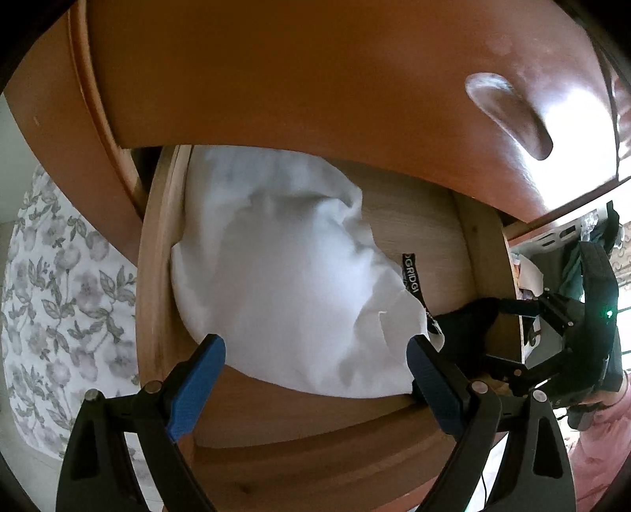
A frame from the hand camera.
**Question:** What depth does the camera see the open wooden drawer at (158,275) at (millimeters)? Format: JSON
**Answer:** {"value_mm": 107}

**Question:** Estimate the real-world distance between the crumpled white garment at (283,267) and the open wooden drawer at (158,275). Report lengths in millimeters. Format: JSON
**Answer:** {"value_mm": 69}

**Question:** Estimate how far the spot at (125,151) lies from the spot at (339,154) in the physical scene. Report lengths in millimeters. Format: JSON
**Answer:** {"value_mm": 107}

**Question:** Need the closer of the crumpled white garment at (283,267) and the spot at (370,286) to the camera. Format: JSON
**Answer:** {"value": "crumpled white garment at (283,267)"}

